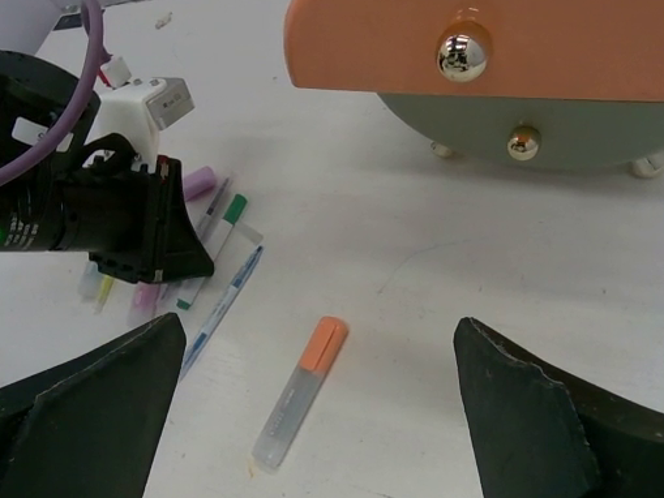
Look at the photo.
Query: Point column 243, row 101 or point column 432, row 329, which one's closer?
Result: point column 432, row 329
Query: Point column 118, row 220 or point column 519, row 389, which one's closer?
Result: point column 519, row 389
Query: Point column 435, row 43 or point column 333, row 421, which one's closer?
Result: point column 435, row 43
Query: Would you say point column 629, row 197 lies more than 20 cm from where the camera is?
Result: yes
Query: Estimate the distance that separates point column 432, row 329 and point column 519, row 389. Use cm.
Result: 28.1
